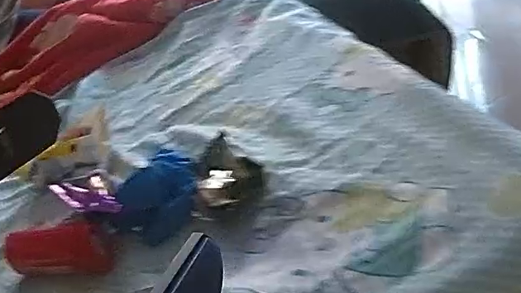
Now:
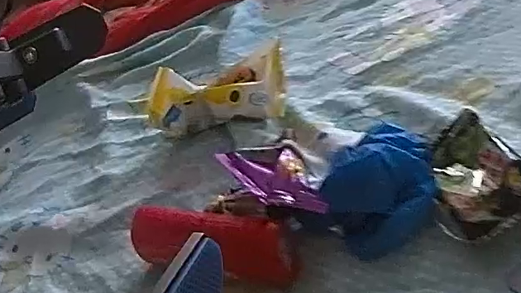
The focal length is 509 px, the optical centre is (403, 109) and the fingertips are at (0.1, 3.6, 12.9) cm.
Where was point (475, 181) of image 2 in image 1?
[220, 178]
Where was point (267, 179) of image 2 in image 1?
[83, 196]
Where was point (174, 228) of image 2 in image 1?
[29, 241]
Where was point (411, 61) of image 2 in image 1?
[203, 102]
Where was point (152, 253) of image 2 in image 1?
[20, 265]
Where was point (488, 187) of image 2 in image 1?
[229, 181]
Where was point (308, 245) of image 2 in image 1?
[119, 242]
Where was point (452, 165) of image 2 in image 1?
[211, 170]
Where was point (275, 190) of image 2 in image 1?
[88, 203]
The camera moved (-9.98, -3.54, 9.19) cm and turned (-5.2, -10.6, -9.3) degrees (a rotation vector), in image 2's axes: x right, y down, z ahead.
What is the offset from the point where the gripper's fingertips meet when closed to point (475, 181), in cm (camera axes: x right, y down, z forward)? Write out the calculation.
Match in image 1: (220, 178)
Lens distortion: too large to triangulate
Estimated depth ≈ 25.2 cm
Right of the camera = (x - centre x) · depth / focal length = (475 - 403) · 25.2 / 509 = 3.6 cm
Down from the camera = (y - centre y) · depth / focal length = (181 - 109) · 25.2 / 509 = 3.6 cm
Offset = (right, down, depth) - fingertips = (3.6, 3.6, 25.2) - (0.1, 3.6, 12.9) = (3.5, 0.0, 12.3) cm
If I closed now, would that point be between the fingertips? no
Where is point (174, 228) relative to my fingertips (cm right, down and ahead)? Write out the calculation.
Match in image 1: (29, 241)
Lens distortion: too large to triangulate
Estimated depth ≈ 24.0 cm
Right of the camera ≈ -11.9 cm
Down from the camera ≈ 6.2 cm
Offset = (right, down, depth) - fingertips = (-11.9, 6.2, 24.0) - (0.1, 3.6, 12.9) = (-12.0, 2.6, 11.1) cm
If I closed now, would that point be between the fingertips? no
